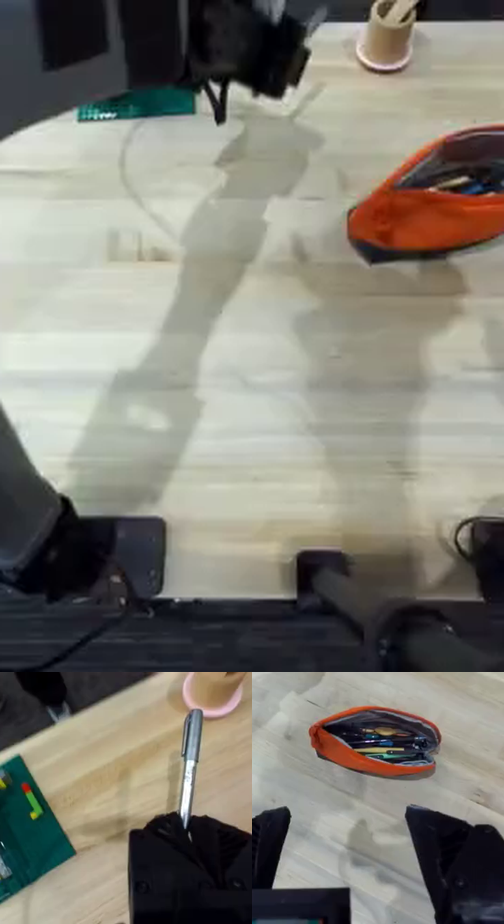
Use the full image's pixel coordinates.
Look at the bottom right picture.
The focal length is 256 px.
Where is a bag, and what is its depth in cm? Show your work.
Position in the image: (374, 741)
Edge pixels: (309, 727), (436, 753)
Size in the image = √((436 − 309)² + (753 − 727)²) = 130 px
Actual size ≈ 23.9 cm
Depth = focal length × actual size ÷ size in the image = 256 × 23.9 ÷ 130 = 47.1 cm
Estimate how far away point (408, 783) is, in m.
0.482
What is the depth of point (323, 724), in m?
0.425
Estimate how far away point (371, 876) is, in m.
0.476
